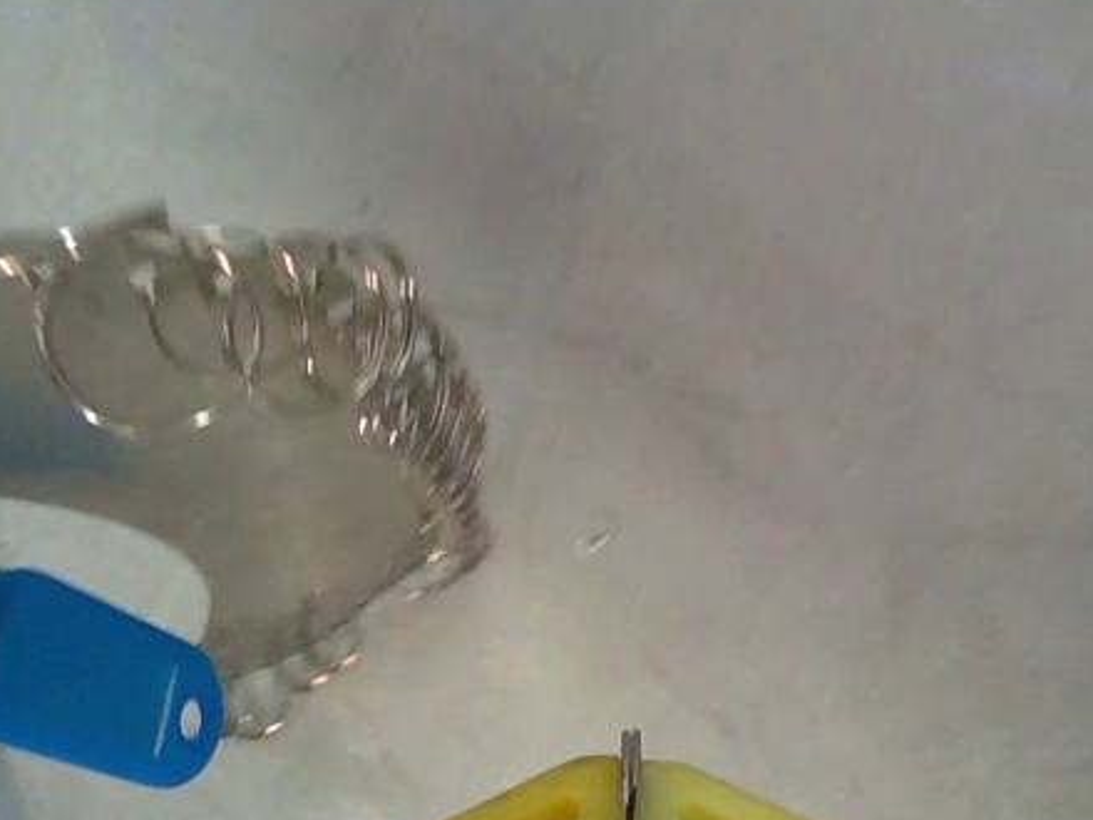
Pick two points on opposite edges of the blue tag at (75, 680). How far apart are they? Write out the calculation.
Actual size ≈ 1.9 cm
Edges: (54, 756), (99, 599)
Size in the image = √((99 - 54)² + (756 - 599)²) = 163 px
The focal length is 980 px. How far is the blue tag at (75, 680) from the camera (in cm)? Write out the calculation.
Distance from the camera = focal length × actual size / size in the image = 980 × 1.9 / 163 = 11.4 cm
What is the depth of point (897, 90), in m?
0.260
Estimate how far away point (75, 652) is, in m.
0.117
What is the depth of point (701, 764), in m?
0.211
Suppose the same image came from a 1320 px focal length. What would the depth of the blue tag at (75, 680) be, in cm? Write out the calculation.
Distance from the camera = focal length × actual size / size in the image = 1320 × 1.9 / 163 = 15.4 cm
